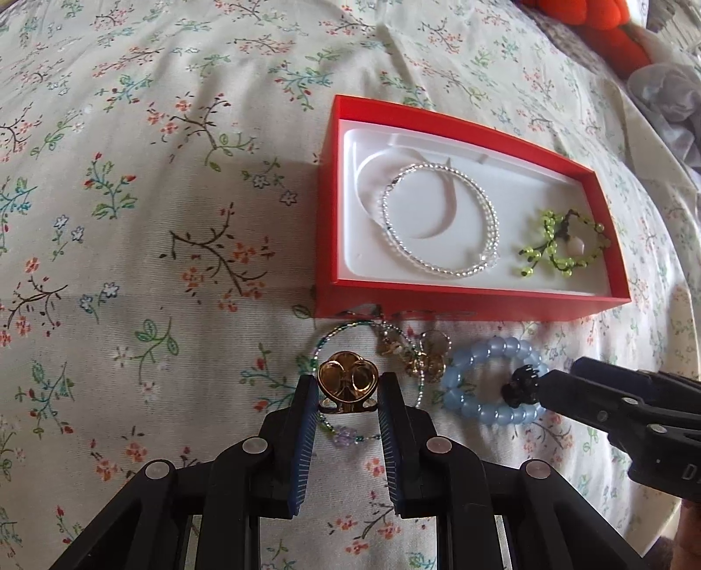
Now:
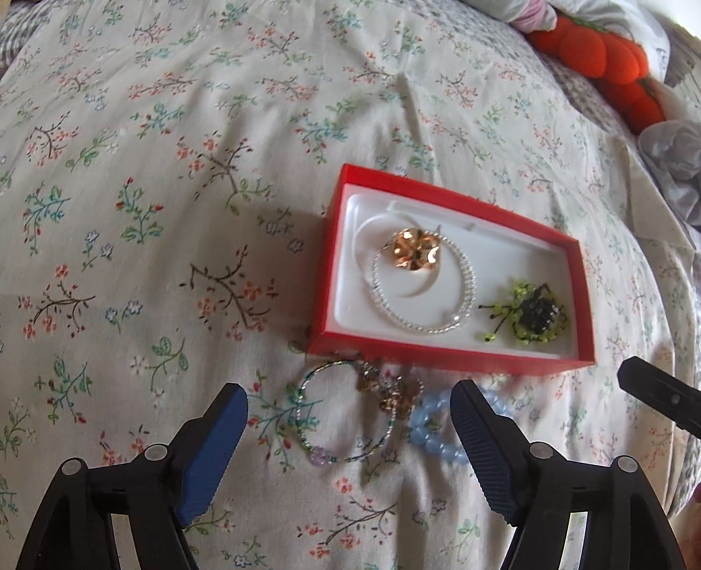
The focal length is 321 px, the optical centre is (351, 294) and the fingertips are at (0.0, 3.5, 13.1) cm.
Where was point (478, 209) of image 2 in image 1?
[488, 139]
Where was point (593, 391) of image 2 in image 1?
[620, 335]
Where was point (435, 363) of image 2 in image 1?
[463, 313]
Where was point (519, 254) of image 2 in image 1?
[536, 187]
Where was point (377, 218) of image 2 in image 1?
[379, 155]
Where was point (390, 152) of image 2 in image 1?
[381, 94]
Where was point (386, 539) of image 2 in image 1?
[429, 521]
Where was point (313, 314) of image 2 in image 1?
[317, 271]
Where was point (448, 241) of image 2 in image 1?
[461, 175]
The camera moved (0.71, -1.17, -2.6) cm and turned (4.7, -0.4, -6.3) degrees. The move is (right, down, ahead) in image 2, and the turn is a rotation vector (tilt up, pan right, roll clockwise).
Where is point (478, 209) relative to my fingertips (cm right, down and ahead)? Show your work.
Same point in image 1: (488, 139)
Lens distortion: too large to triangulate
Depth ≈ 18.2 cm
Right of the camera ≈ 7.8 cm
Down from the camera ≈ -5.3 cm
From the fingertips = (right, down, depth) - fingertips = (7.8, -5.3, 18.2) - (0.0, 3.5, 13.1) = (7.8, -8.8, 5.1) cm
If I closed now, would that point be between the fingertips? no
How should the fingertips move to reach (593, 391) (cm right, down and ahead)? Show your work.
Same point in image 1: (620, 335)
Lens distortion: too large to triangulate
Depth ≈ 23.4 cm
Right of the camera ≈ 23.2 cm
Down from the camera ≈ 9.3 cm
From the fingertips = (right, down, depth) - fingertips = (23.2, 9.3, 23.4) - (0.0, 3.5, 13.1) = (23.2, 5.8, 10.3) cm
If I closed now, would that point be between the fingertips? no
